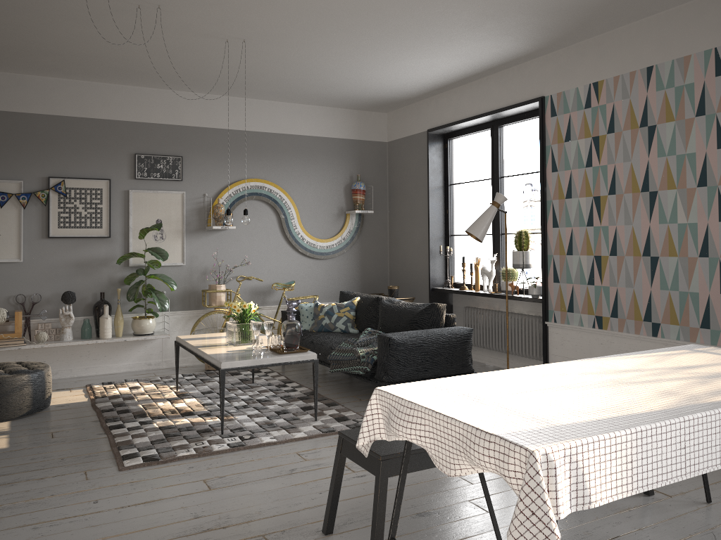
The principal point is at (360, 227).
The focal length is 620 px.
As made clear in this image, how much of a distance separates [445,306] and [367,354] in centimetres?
85

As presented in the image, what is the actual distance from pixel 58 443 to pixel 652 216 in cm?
448

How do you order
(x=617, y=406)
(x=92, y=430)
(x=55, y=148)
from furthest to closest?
1. (x=55, y=148)
2. (x=92, y=430)
3. (x=617, y=406)

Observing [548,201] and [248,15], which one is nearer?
[248,15]

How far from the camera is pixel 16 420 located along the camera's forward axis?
15.3ft

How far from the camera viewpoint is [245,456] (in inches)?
151

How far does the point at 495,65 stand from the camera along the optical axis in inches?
233

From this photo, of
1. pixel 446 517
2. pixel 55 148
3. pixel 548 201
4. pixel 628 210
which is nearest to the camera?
pixel 446 517

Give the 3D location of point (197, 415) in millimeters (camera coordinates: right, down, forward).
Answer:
(-1233, 1427, 4711)

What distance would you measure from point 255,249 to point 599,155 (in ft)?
12.8

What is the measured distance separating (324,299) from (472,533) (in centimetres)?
490

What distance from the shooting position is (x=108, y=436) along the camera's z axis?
4.26 metres

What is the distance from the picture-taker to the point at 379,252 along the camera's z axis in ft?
26.1

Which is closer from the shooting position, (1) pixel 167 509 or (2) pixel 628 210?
(1) pixel 167 509

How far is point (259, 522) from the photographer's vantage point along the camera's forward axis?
9.63ft

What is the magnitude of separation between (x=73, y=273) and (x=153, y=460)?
3.18 metres

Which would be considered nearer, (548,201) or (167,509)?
(167,509)

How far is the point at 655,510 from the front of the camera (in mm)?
3018

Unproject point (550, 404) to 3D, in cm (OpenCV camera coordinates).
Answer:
(61, 57, 201)

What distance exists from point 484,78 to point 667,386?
4633mm

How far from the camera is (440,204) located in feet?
23.7

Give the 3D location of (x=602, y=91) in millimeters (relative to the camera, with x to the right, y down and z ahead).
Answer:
(1967, -1111, 5066)

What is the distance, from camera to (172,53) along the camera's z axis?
549 cm
